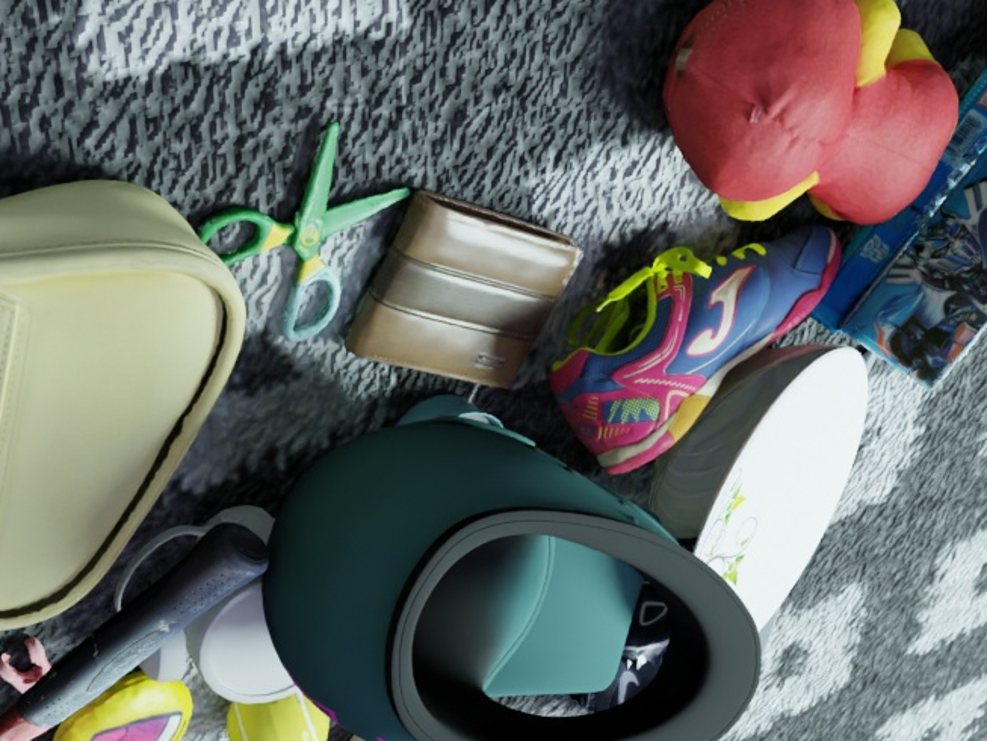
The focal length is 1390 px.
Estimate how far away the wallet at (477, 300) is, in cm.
78.5
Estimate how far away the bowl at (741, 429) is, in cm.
94.6
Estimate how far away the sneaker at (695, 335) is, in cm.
84.6
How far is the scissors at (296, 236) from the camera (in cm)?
72.2
